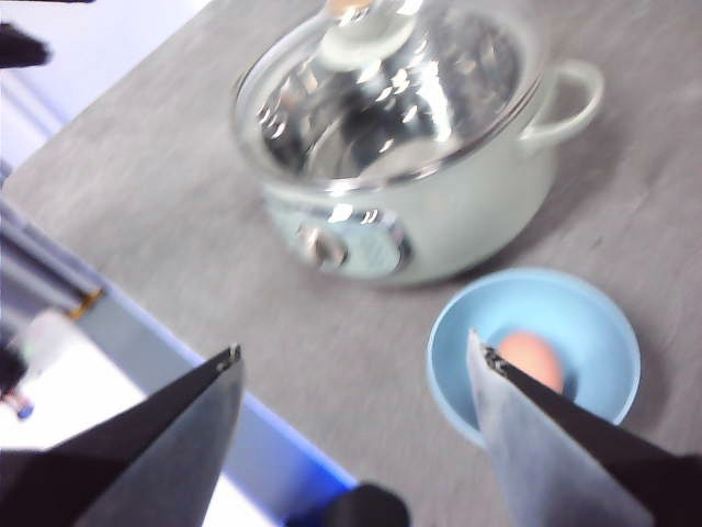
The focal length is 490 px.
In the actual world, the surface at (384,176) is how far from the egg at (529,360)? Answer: approx. 149 mm
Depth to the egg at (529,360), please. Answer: approx. 315 mm
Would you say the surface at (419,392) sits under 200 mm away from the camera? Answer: no
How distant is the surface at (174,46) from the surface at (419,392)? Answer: approx. 719 mm
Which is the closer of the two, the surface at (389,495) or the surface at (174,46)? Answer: the surface at (389,495)
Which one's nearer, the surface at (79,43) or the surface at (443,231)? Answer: the surface at (443,231)
